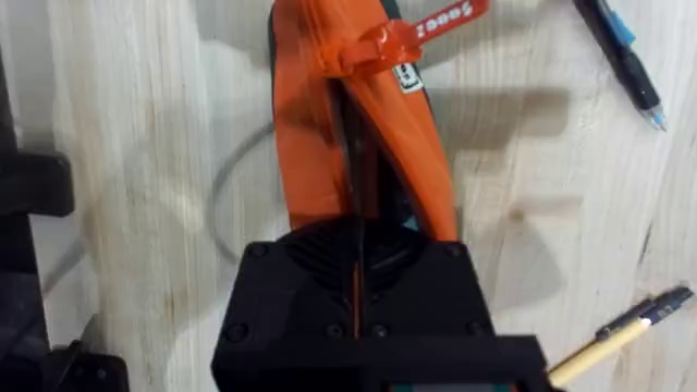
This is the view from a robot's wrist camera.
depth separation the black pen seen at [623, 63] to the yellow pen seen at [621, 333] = 1.6 in.
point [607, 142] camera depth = 9.9 in.
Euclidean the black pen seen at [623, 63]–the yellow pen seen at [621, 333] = 7.0 in.
